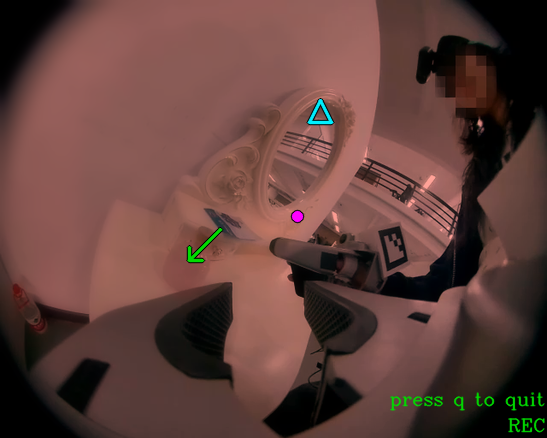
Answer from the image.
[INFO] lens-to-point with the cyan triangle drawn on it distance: 16.9 inches
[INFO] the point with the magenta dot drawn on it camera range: 28.8 inches
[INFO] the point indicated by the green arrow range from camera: 6.9 inches
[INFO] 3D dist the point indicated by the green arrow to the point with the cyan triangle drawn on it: 25.9 inches
